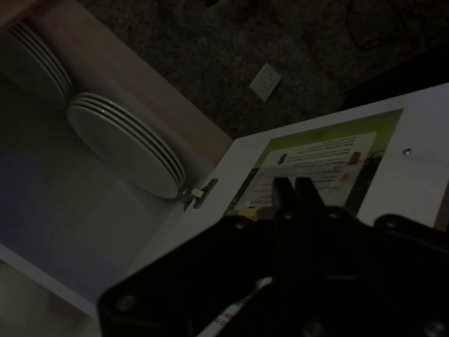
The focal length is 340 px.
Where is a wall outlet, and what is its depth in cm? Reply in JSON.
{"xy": [266, 83], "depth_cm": 105.7}
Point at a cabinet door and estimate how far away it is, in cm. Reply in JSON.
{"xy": [441, 126], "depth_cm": 30.4}
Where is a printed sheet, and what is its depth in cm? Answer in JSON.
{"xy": [319, 155], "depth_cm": 41.4}
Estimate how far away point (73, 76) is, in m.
0.618
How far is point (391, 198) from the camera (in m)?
0.289
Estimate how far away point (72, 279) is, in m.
0.746
